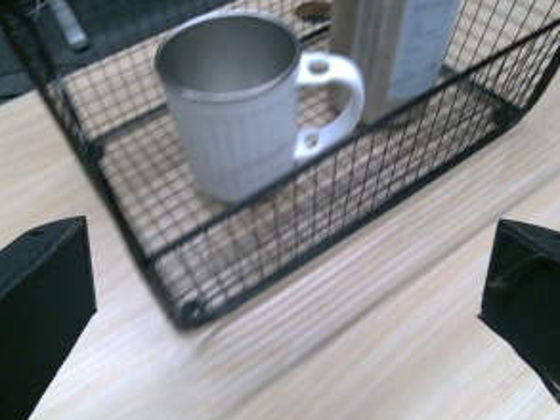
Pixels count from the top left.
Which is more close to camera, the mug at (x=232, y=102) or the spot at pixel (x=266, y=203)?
mug at (x=232, y=102)

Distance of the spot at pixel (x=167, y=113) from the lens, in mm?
377

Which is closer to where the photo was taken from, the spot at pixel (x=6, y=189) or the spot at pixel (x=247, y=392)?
spot at pixel (x=247, y=392)

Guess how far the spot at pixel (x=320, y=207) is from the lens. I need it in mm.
310

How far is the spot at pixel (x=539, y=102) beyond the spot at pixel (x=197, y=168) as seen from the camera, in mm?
100

